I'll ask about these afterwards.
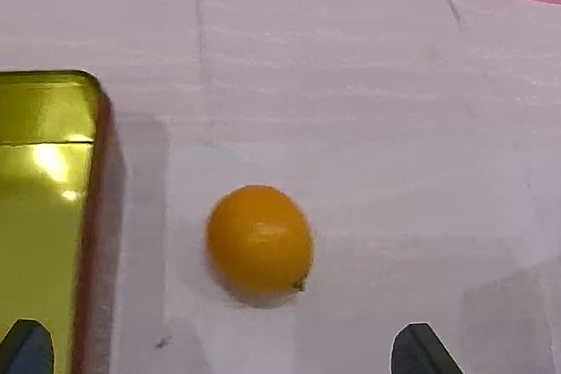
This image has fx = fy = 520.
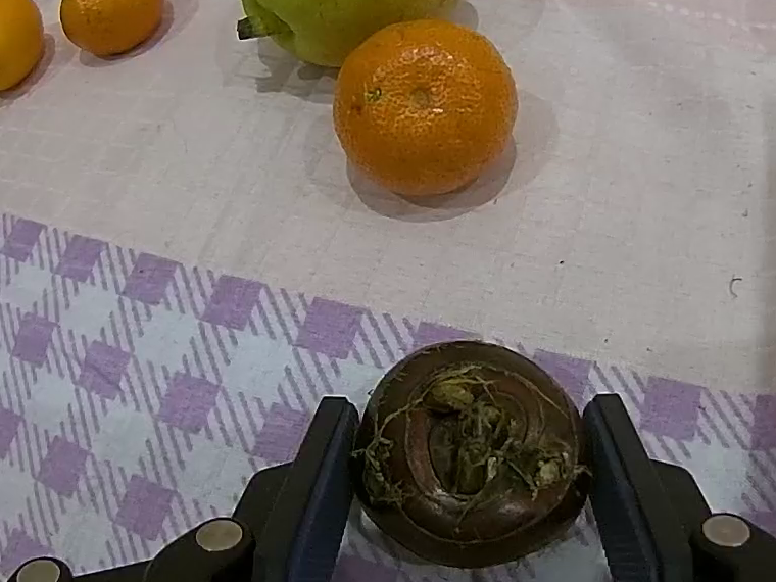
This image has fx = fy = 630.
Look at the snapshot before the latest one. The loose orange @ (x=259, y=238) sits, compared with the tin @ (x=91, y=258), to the right in the photo.
